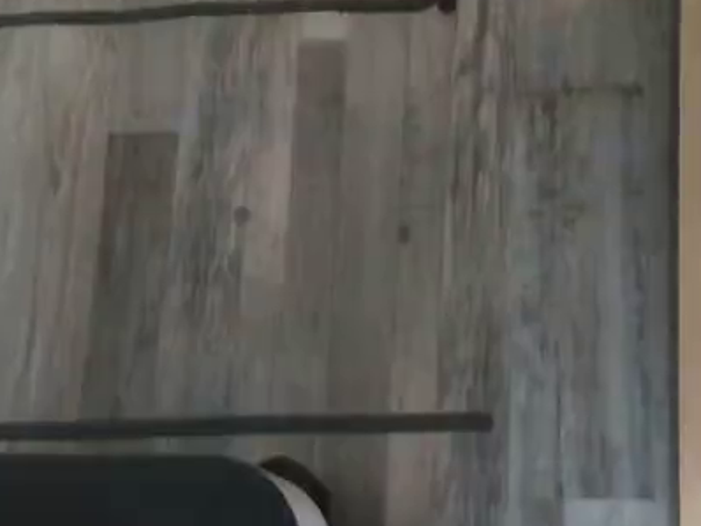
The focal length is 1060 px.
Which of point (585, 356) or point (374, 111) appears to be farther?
point (374, 111)

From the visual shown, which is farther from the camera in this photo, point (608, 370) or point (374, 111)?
point (374, 111)

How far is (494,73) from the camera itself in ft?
3.700

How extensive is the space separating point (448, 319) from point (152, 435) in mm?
322

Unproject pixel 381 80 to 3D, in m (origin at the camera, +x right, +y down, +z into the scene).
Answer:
(0.034, -0.196, 1.152)

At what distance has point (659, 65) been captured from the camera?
109.5cm

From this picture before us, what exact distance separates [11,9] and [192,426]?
0.550 meters

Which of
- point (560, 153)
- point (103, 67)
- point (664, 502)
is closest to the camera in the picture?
point (664, 502)

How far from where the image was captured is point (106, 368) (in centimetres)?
111.5

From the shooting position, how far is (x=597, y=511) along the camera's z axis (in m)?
0.969

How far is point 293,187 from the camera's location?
113.6 cm

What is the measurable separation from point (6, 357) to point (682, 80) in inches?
29.24

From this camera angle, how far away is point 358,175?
112.3cm

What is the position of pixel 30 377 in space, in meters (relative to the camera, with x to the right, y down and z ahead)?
(-0.332, 0.120, 1.127)

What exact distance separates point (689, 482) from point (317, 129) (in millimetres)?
531

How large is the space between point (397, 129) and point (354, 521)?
41.1 cm

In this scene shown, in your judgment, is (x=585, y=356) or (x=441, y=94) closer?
(x=585, y=356)

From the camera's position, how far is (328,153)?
113.9 centimetres

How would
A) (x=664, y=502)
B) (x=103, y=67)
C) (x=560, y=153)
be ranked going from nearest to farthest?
(x=664, y=502)
(x=560, y=153)
(x=103, y=67)

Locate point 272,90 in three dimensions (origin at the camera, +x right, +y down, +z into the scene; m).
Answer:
(-0.085, -0.187, 1.178)

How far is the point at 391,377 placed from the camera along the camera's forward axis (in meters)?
1.048

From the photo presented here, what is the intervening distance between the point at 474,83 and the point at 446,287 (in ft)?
0.741

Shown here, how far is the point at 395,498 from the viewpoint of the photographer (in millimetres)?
1009
